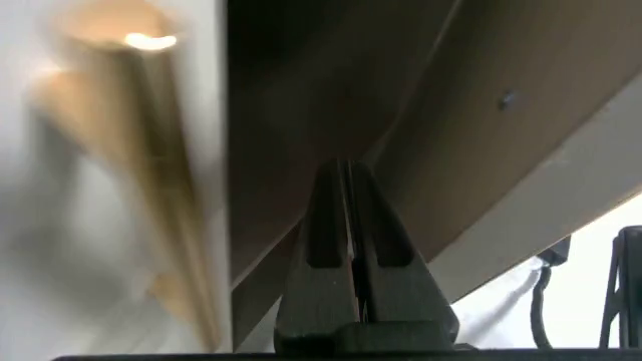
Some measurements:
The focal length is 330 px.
The z-distance from the camera to the point at (489,310) is 77.9 cm.
